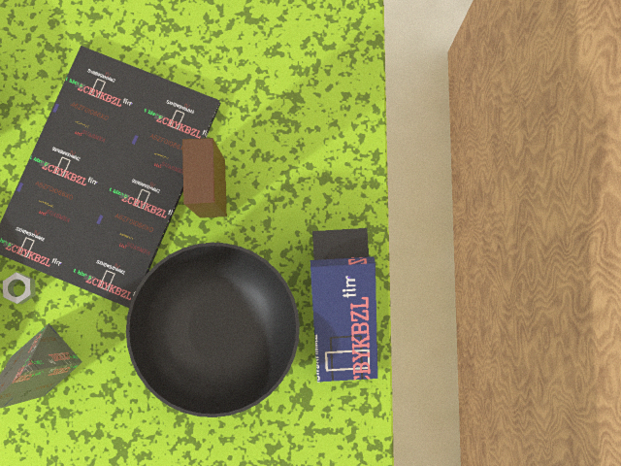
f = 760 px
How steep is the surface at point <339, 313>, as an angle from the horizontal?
30 deg.
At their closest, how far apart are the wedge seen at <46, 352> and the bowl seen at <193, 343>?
2.3 inches.
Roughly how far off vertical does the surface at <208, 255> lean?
25 deg.
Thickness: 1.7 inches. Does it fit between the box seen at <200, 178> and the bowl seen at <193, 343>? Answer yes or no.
No.
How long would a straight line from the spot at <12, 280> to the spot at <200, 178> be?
8.6 inches.
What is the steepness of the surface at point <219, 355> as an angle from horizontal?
1 deg.
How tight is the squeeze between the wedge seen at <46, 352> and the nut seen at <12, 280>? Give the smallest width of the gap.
1.2 inches.
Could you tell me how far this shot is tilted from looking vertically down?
7 deg.
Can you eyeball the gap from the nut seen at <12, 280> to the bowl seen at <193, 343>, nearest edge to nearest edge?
4.4 inches.
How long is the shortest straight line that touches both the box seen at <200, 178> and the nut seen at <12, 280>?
6.6 inches.
